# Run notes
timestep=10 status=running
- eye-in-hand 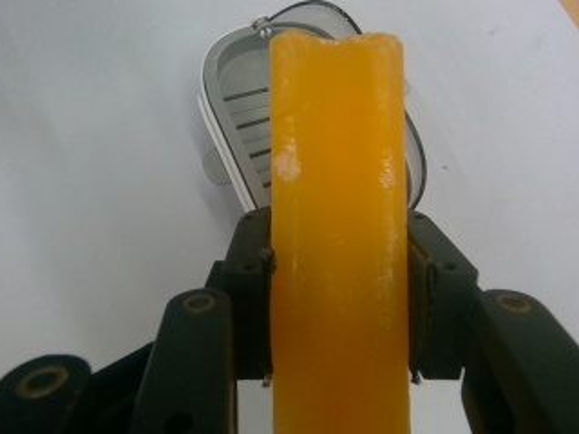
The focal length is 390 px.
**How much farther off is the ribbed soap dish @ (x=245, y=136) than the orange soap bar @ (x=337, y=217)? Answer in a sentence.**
Seen from the camera, the ribbed soap dish @ (x=245, y=136) lies further off than the orange soap bar @ (x=337, y=217) by about 4.1 in.

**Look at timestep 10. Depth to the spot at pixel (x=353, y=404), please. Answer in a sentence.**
The picture puts the spot at pixel (x=353, y=404) at a depth of 3.2 in.

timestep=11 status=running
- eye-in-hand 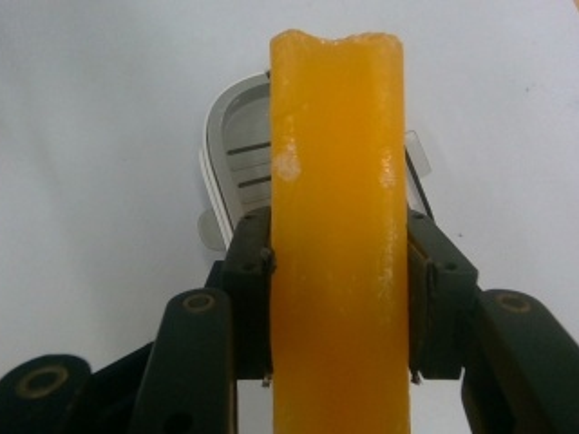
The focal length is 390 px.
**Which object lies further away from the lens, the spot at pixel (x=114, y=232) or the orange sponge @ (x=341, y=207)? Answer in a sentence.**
As for the spot at pixel (x=114, y=232) and the orange sponge @ (x=341, y=207), the farther away is the spot at pixel (x=114, y=232).

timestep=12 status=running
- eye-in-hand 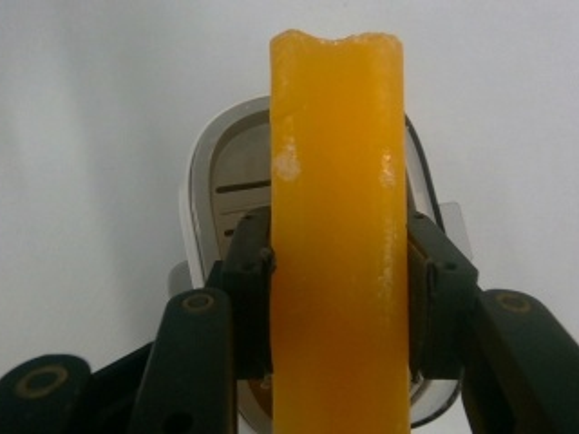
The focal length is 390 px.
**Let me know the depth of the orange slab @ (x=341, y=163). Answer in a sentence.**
The distance from the camera to the orange slab @ (x=341, y=163) comes out to 3.2 in.

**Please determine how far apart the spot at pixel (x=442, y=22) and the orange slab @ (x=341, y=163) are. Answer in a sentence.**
Measured point to point, the spot at pixel (x=442, y=22) and the orange slab @ (x=341, y=163) are 6.1 in apart.

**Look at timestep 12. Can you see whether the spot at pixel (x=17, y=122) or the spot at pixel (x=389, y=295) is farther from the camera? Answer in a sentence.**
Checking the spot at pixel (x=17, y=122) against the spot at pixel (x=389, y=295), the farther from the camera turns out to be the spot at pixel (x=17, y=122).

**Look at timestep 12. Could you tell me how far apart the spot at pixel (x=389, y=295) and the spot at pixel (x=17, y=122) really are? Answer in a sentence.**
Going straight from the spot at pixel (x=389, y=295) to the spot at pixel (x=17, y=122) covers 7.8 in.

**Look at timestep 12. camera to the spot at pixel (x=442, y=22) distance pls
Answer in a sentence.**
The spot at pixel (x=442, y=22) has a depth from the camera of 7.6 in.

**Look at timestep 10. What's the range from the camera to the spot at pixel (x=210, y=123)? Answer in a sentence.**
Measured from the camera, the spot at pixel (x=210, y=123) is 7.2 in away.

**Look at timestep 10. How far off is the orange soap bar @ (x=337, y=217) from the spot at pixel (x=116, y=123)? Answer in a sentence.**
The real-world distance between the spot at pixel (x=116, y=123) and the orange soap bar @ (x=337, y=217) is approximately 7.8 in.

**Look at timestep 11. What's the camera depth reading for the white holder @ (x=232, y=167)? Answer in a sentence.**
The distance from the camera to the white holder @ (x=232, y=167) is 6.8 in.

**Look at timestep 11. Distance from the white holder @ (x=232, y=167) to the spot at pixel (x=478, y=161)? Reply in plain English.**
Straight-line distance, the spot at pixel (x=478, y=161) to the white holder @ (x=232, y=167): 5.7 in.

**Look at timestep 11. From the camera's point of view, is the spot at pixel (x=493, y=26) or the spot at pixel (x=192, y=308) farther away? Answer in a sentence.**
Comparing the spot at pixel (x=493, y=26) and the spot at pixel (x=192, y=308), the more distant object is the spot at pixel (x=493, y=26).

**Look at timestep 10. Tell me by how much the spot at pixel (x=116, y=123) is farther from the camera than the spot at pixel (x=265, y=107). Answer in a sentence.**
Along the optical axis, the spot at pixel (x=116, y=123) is offset behind the spot at pixel (x=265, y=107) by 1.7 in.

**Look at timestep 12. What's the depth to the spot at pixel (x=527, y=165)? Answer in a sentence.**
Looking through the camera, the spot at pixel (x=527, y=165) is about 7.3 in away.

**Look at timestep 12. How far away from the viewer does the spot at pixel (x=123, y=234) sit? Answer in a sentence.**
The spot at pixel (x=123, y=234) lies at roughly 7.3 in from the camera.

